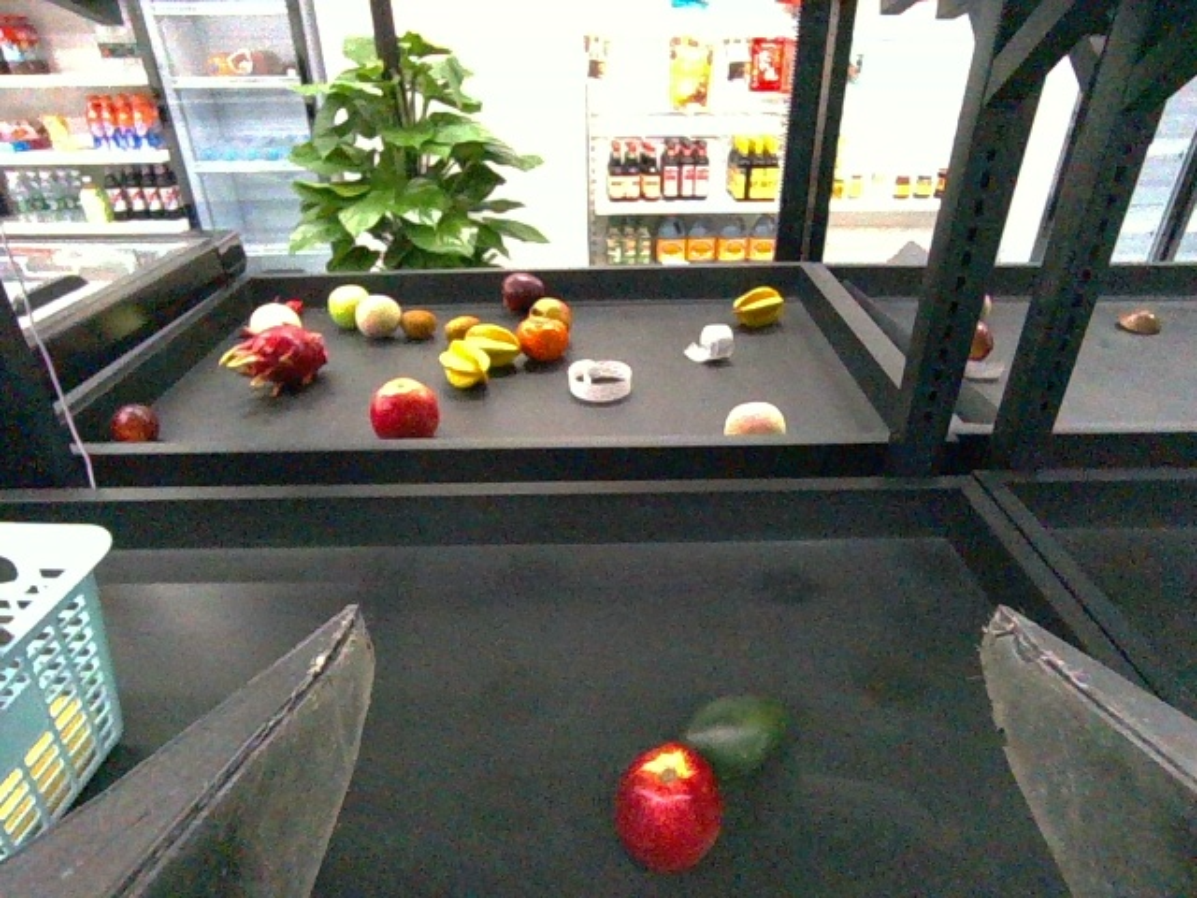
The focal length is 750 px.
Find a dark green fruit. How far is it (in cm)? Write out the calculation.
Location: (737, 732)
Edge pixels: (713, 701), (766, 759)
Size in pixels = √((766 − 713)² + (759 − 701)²) = 79 px
Actual size ≈ 5.8 cm
Depth = focal length × actual size / size in pixels = 750 × 5.8 / 79 = 55.1 cm
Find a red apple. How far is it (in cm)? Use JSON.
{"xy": [668, 807], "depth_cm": 49.6}
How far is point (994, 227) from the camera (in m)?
0.705
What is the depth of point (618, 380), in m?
1.165
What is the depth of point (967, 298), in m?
0.742
